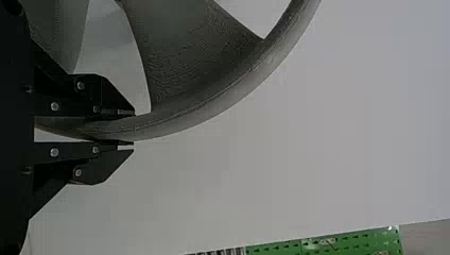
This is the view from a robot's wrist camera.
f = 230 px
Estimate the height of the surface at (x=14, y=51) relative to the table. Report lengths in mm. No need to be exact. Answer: 195 mm
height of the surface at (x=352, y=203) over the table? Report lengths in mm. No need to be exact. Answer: 0 mm
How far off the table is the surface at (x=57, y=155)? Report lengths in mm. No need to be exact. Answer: 174 mm
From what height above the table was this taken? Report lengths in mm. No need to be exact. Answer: 268 mm
